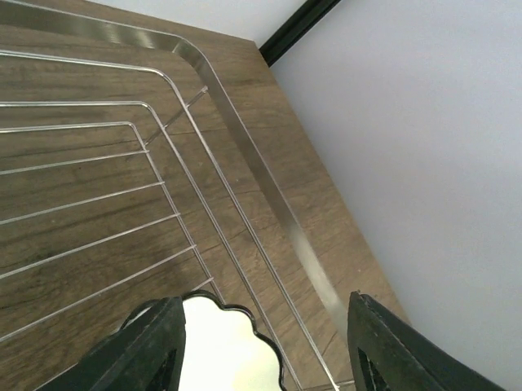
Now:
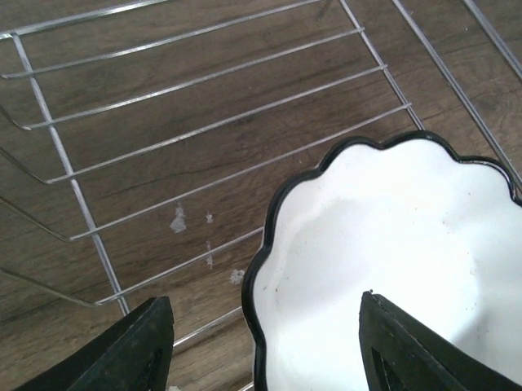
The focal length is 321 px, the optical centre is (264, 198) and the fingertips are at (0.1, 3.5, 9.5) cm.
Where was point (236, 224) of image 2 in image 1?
[20, 371]
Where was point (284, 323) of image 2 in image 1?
out of view
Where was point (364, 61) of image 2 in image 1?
[164, 201]
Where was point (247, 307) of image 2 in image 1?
out of view
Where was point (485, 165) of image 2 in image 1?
[238, 311]
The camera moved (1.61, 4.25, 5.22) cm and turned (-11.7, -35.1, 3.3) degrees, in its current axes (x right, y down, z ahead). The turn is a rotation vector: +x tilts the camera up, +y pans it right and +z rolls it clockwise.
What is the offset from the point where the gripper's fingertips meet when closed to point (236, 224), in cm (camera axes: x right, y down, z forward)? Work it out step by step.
Same point in image 1: (20, 371)
Lens distortion: small
Without the rotation = (20, 371) rotated by (11.7, 35.1, -3.3) degrees = (265, 274)
Parallax in y = 274 - 224 = 50 px
Pixels from centre = 274 - 198 = 76 px
Depth = (focal length * move down - pixels from centre * move ahead) / parallax = (321 * 4.25 - 76 * 5.22) / 50 = (1364.25 - 396.72) / 50 = 967.53 / 50 = 19.4 cm
Right of the camera = (x - centre x) * depth / focal length = (236 - 264) * 19.4 / 321 = -1.7 cm
Down from the camera = (y - centre y) * depth / focal length = (224 - 198) * 19.4 / 321 = 1.6 cm
Offset = (right, down, depth) - fingertips = (-1.7, 1.6, 19.4) - (0.1, 3.5, 9.5) = (-1.8, -1.9, 9.9) cm
Is that point where the fingertips would close? no
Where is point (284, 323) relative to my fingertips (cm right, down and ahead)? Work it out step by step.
Same point in image 1: out of view, so can't triangulate
Depth by eye ~ 14.4 cm
Right of the camera = (x - centre x) * depth / focal length = (284 - 264) * 14.4 / 321 = 0.9 cm
Down from the camera = (y - centre y) * depth / focal length = (323 - 198) * 14.4 / 321 = 5.6 cm
Offset = (right, down, depth) - fingertips = (0.9, 5.6, 14.4) - (0.1, 3.5, 9.5) = (0.8, 2.1, 4.9) cm
Is that point where the fingertips would close? no
